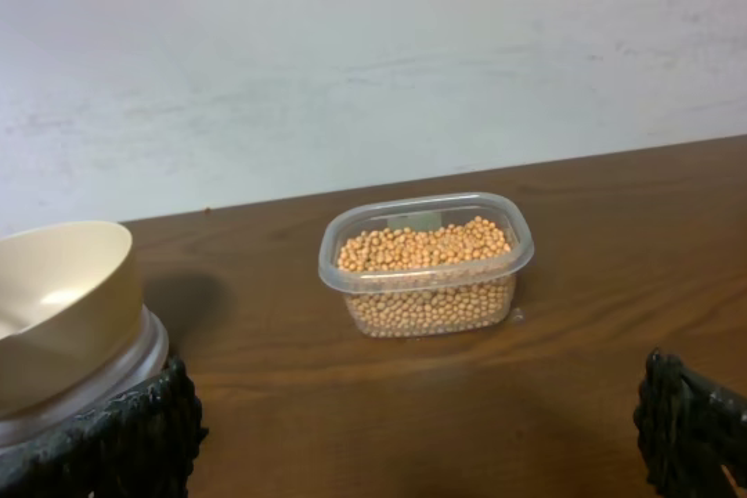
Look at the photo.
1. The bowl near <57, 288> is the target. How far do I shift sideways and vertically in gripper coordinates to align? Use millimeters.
left 299 millimeters, down 116 millimeters
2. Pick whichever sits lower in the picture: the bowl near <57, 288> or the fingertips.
the fingertips
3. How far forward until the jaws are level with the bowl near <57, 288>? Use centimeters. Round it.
25 centimeters
